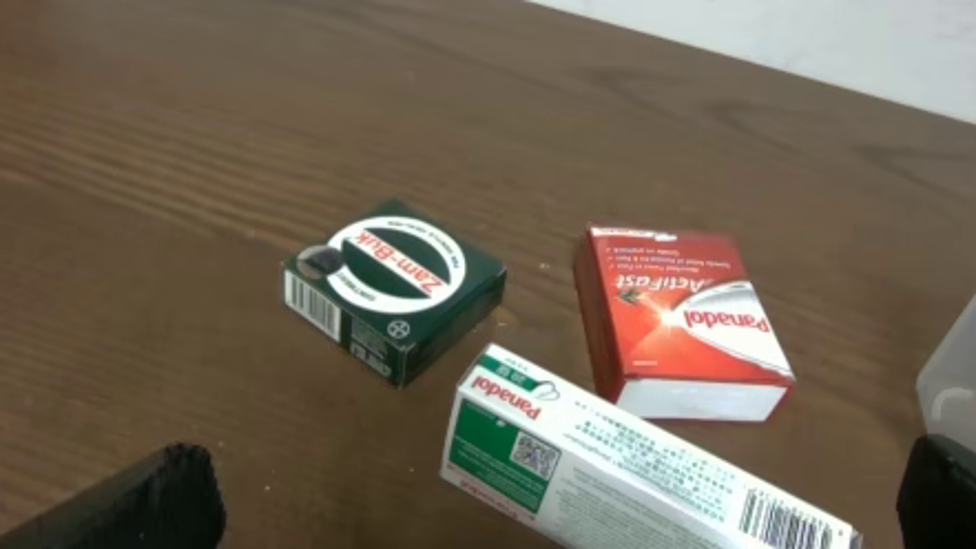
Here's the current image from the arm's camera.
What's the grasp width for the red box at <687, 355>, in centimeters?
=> 7.7 centimeters
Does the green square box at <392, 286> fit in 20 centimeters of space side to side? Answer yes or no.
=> Yes
